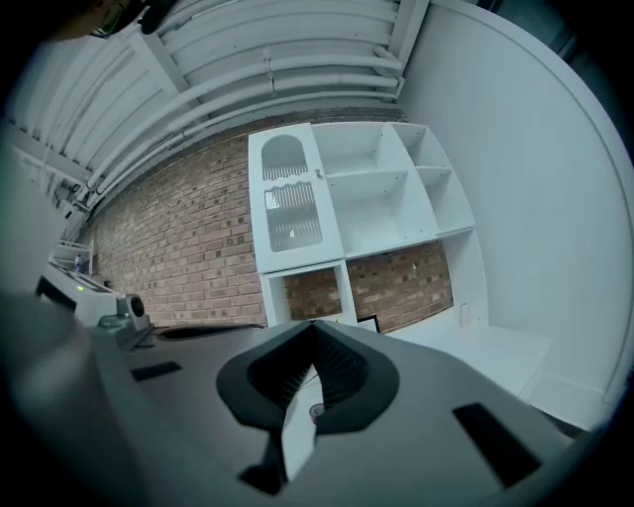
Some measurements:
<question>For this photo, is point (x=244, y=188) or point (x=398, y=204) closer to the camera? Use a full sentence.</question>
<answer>Of point (x=244, y=188) and point (x=398, y=204), the camera is closer to point (x=398, y=204).</answer>
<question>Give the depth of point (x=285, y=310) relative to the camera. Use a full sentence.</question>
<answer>Point (x=285, y=310) sits 623 mm from the camera.</answer>
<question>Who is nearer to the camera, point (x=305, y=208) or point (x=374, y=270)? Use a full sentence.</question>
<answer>In the depth comparison of point (x=305, y=208) and point (x=374, y=270), the closer one is point (x=305, y=208).</answer>
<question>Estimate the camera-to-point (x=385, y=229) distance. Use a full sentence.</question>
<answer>The camera is separated from point (x=385, y=229) by 760 mm.</answer>
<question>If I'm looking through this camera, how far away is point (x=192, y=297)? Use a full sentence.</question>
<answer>The camera sees point (x=192, y=297) at a depth of 777 mm.</answer>
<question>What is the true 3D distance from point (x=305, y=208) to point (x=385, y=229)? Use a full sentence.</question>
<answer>Between point (x=305, y=208) and point (x=385, y=229), the distance is 477 mm.</answer>
